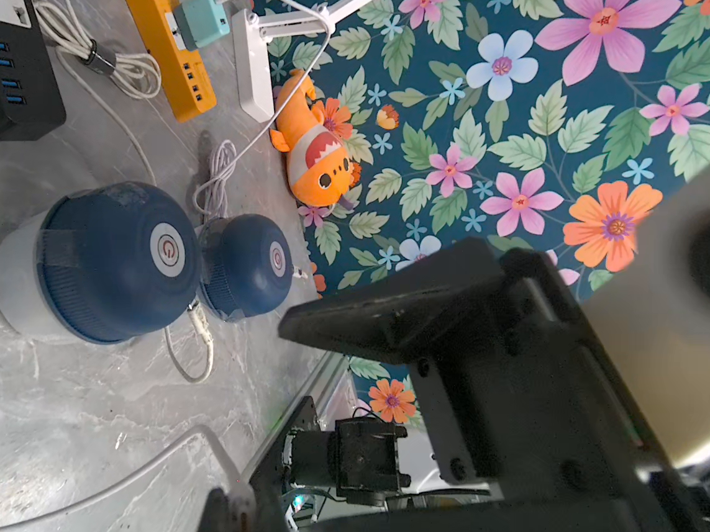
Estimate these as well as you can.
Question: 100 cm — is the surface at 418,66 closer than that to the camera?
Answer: yes

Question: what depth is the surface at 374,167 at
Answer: It's roughly 77.6 cm from the lens.

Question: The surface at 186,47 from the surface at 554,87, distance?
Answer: About 53.4 cm apart.

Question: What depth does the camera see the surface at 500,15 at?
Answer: The camera is 68.8 cm from the surface at 500,15.

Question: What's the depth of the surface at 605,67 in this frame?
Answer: About 68.3 cm from the camera.

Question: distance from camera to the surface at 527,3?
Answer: It's about 67.8 cm away.

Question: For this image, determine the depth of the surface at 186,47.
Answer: Somewhere near 41.8 cm.

